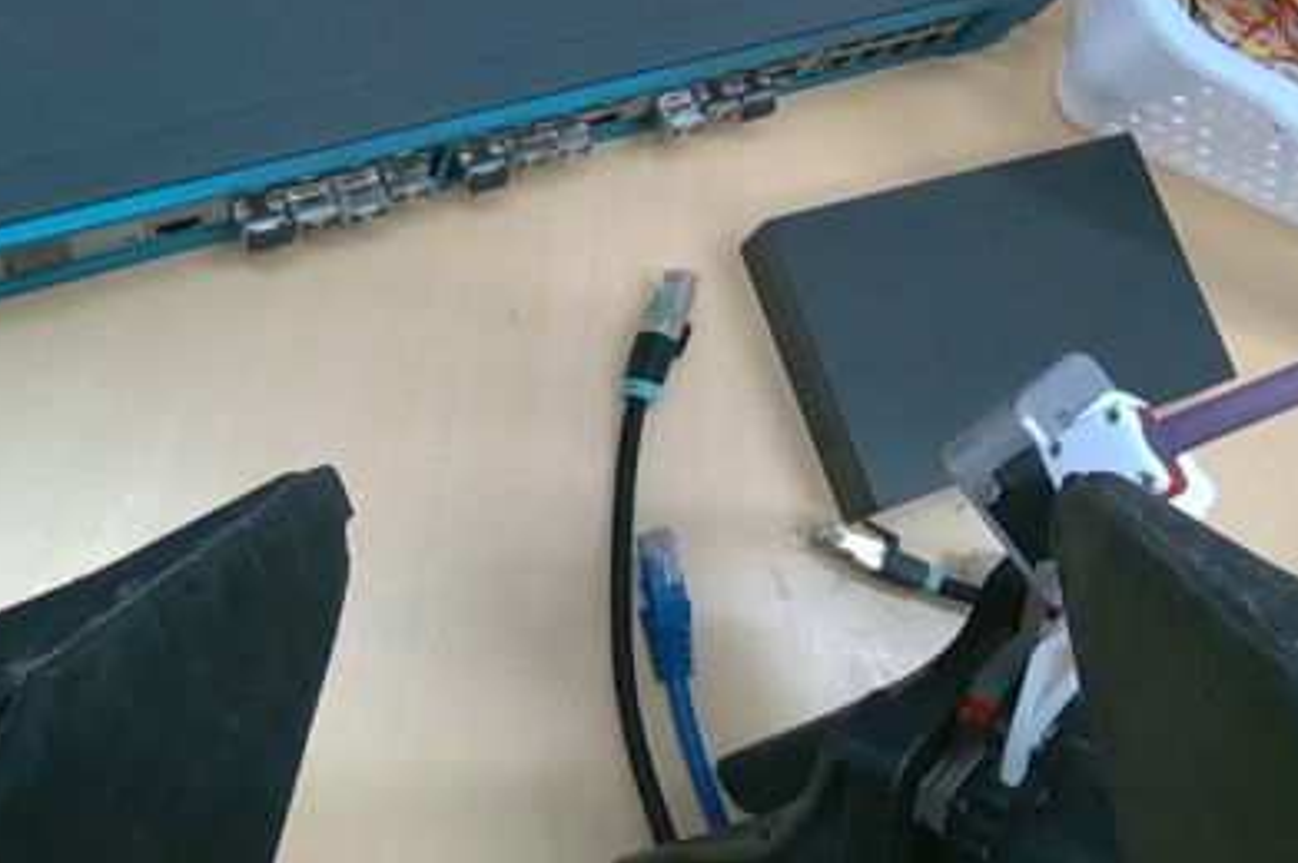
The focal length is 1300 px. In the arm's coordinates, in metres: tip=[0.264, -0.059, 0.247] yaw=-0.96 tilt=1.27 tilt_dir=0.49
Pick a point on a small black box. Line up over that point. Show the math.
Small black box: pixel (924, 300)
Going straight down, the gripper lands at: (426, 700)
Offset right in the picture ≈ 0.145 m
Offset up in the picture ≈ 0.129 m
Picture right, in the arm's axes = (cos(yaw), sin(yaw)) = (cos(-0.96), sin(-0.96)) = (0.574, -0.819)
Picture up, in the arm's axes = (-sin(yaw), cos(yaw)) = (0.819, 0.574)
Move = offset right × picture right + offset up × picture up = 0.145 × (0.574, -0.819) + 0.129 × (0.819, 0.574) = (0.189, -0.045) m
Target = tip + move = (0.264, -0.059) + (0.189, -0.045) = (0.453, -0.104) m
Length of the move = √(0.189² + (-0.045)²) = 0.194 m
Lined up before moving (within 0.02 m)? 0.194 ≥ 0.02, so no
